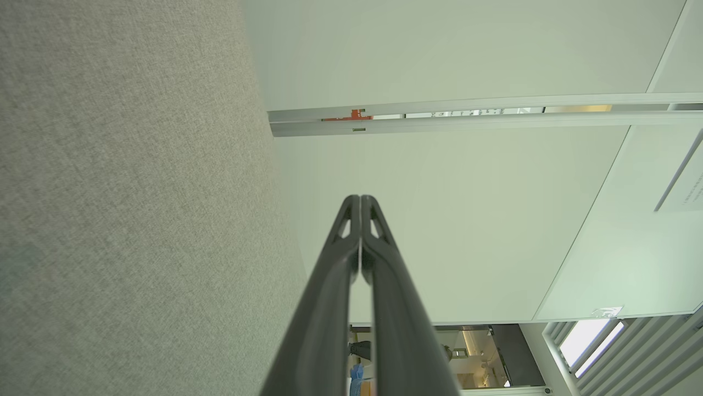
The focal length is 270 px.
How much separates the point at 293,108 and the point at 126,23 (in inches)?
22.49

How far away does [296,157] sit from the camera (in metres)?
0.800

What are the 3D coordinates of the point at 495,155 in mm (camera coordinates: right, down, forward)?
(417, -86, 783)

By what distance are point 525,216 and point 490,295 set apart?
44.0 centimetres

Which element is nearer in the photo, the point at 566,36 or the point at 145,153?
the point at 145,153

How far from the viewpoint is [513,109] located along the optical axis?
71.2cm

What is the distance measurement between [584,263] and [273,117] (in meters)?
1.277

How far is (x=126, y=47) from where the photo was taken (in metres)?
0.158

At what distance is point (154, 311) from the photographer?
6.76 inches

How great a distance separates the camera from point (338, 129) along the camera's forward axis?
0.750 metres

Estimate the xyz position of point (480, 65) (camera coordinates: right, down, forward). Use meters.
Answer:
(0.311, -0.290, 0.647)

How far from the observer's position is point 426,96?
0.693 meters

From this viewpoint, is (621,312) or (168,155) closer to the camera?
(168,155)

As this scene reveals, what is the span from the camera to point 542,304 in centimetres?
117.5

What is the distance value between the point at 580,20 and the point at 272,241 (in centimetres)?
80.6

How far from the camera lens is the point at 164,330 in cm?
17.9

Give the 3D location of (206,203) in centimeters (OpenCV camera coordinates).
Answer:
(-12.9, 1.7, 23.1)

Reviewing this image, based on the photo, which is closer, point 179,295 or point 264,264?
point 179,295

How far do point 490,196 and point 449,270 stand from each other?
0.368 meters

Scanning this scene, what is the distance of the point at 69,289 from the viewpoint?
0.123 m

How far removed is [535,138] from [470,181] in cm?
21.0

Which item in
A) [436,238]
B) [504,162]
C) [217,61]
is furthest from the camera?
[436,238]

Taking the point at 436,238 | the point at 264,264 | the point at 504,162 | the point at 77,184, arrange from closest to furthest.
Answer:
the point at 77,184 → the point at 264,264 → the point at 504,162 → the point at 436,238
